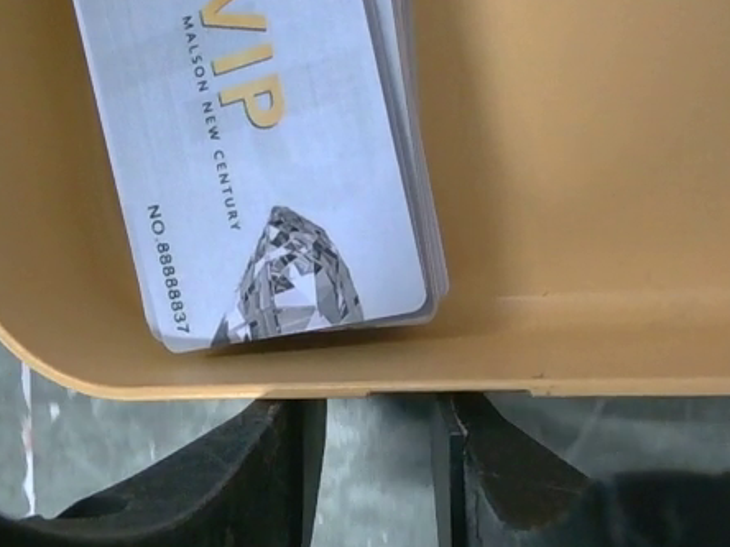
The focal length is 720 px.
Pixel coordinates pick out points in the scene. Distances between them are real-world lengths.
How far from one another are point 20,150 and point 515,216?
0.096 m

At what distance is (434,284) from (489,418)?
0.088 feet

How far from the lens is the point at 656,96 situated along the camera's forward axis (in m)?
0.126

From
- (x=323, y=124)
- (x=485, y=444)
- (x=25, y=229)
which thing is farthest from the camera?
(x=25, y=229)

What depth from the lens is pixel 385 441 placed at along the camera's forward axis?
0.522 ft

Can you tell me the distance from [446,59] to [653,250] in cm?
5.3

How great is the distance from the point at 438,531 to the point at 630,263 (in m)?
0.066

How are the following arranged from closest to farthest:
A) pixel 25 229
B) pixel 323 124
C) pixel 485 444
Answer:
1. pixel 485 444
2. pixel 323 124
3. pixel 25 229

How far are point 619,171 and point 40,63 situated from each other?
0.369 feet

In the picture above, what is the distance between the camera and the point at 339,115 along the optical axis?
0.392 ft

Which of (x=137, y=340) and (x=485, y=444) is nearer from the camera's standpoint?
(x=485, y=444)

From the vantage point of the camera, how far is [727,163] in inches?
4.89

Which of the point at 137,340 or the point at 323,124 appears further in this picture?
the point at 137,340

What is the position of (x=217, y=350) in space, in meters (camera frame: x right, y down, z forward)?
(-0.028, 0.015, 0.137)

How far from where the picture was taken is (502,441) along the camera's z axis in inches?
3.77

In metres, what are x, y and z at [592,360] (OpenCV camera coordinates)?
(0.036, 0.014, 0.110)

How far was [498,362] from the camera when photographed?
11.6cm

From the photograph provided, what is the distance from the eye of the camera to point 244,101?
12.4 cm

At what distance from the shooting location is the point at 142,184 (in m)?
0.133

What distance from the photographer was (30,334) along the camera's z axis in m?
0.132

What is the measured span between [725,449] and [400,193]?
3.22 inches

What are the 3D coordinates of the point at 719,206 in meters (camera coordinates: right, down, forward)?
(0.064, -0.012, 0.126)

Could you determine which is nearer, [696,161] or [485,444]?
[485,444]
